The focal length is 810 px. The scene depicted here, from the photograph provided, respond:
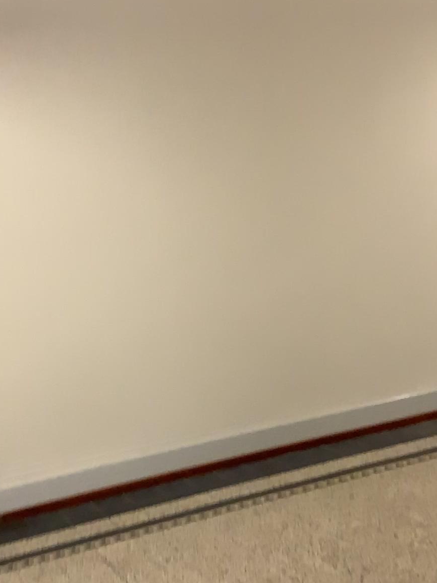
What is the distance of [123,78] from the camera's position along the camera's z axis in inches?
194

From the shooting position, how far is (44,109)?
472 centimetres

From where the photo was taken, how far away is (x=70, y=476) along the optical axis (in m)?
4.76

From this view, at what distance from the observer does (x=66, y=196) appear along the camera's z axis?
4773 millimetres

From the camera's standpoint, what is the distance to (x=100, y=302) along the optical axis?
15.9 ft

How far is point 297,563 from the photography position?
3568mm

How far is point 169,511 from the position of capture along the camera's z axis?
4.52 metres

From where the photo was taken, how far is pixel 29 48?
4.68 metres
